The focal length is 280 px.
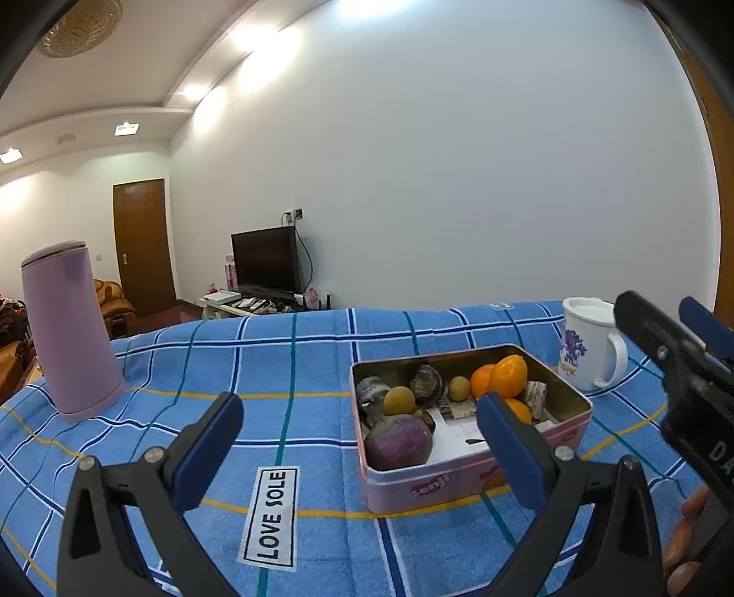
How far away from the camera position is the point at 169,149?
10.336 ft

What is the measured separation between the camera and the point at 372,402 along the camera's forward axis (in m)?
0.242

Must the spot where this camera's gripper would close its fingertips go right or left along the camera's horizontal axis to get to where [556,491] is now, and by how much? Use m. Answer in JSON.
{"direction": "right", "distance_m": 0.050}

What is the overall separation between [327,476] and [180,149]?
14.596 feet

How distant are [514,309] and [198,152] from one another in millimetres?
3581

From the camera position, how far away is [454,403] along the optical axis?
0.908 feet

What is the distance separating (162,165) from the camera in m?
3.140

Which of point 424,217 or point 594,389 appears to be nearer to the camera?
point 594,389

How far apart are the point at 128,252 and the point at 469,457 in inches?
181.51

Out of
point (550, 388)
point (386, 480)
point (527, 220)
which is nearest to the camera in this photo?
point (386, 480)

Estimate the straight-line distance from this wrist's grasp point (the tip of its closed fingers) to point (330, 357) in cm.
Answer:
22.0

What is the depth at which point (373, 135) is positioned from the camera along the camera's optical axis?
1.303 metres

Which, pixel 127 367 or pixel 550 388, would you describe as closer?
pixel 550 388

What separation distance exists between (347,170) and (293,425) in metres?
1.529

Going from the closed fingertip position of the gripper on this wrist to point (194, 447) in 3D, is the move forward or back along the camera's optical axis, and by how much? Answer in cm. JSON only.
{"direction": "back", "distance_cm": 6.4}

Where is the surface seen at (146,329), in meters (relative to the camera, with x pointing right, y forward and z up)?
(-2.774, 2.893, -0.191)

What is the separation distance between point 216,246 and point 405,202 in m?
2.167

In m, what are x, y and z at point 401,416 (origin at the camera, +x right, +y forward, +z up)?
(0.031, 0.197, -0.076)

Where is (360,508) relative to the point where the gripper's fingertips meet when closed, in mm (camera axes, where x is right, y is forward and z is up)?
(1, 36, -104)

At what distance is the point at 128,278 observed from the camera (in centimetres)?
308.2

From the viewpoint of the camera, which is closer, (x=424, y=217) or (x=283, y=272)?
(x=424, y=217)

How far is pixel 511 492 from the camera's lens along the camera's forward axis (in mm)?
158

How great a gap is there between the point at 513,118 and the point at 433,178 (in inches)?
19.86

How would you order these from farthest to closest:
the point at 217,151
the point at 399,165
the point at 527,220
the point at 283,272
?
the point at 217,151 > the point at 283,272 > the point at 399,165 > the point at 527,220

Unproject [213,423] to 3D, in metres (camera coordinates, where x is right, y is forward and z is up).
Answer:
(-0.049, 0.080, -0.036)

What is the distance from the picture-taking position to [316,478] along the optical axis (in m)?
0.194

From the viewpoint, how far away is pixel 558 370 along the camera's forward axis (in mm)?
308
